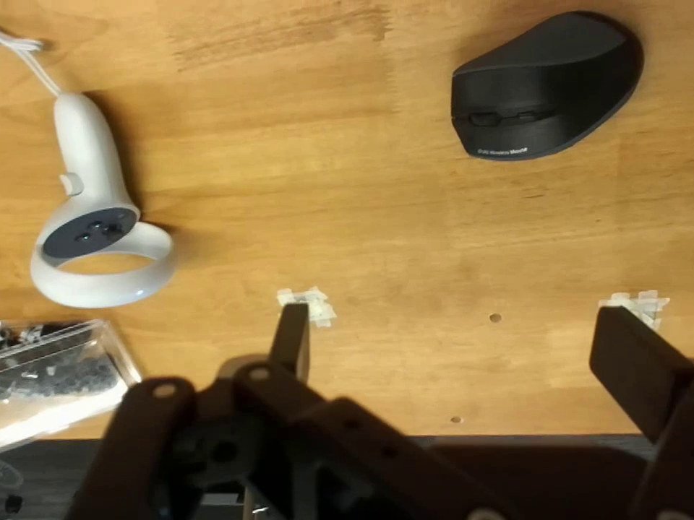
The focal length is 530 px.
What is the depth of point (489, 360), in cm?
46.0
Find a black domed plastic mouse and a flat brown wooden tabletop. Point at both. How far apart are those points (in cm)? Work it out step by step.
Black domed plastic mouse: pixel (545, 87), depth ≈ 28.5 cm
Flat brown wooden tabletop: pixel (353, 217), depth ≈ 39.2 cm
Offset across the image ≈ 11.9 cm
Depth offset = 39.2 - 28.5 = 10.7 cm
Straight-line distance = √(offset across the image² + depth offset²) = √(11.9² + 10.7²) = 16.0 cm
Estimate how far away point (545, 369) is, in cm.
45.8
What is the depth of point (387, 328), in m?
0.454
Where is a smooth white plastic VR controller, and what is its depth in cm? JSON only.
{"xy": [90, 144], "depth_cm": 35.8}
